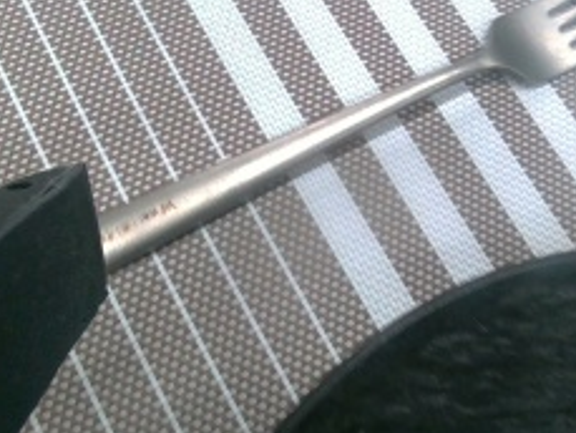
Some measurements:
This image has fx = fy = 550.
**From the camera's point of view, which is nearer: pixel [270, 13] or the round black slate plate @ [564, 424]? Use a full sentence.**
Pixel [270, 13] and the round black slate plate @ [564, 424] differ in depth, and the closer of them is the round black slate plate @ [564, 424].

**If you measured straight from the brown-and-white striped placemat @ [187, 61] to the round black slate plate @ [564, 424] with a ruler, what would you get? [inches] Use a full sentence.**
From the brown-and-white striped placemat @ [187, 61] to the round black slate plate @ [564, 424] it is 5.0 in.

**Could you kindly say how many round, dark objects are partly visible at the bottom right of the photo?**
There is one round, dark object at the bottom right.

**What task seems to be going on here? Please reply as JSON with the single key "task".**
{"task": "picking up or placing a piece of cutlery beside a dark round item on a striped surface"}

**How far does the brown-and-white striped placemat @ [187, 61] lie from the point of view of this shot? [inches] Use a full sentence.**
In this image, the depth of the brown-and-white striped placemat @ [187, 61] is roughly 5.8 in.

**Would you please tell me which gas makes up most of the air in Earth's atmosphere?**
Nitrogen gas

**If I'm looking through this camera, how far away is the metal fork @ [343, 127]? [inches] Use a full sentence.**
The camera depth at the metal fork @ [343, 127] is 5.6 in.

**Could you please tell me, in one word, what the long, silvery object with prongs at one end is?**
Fork

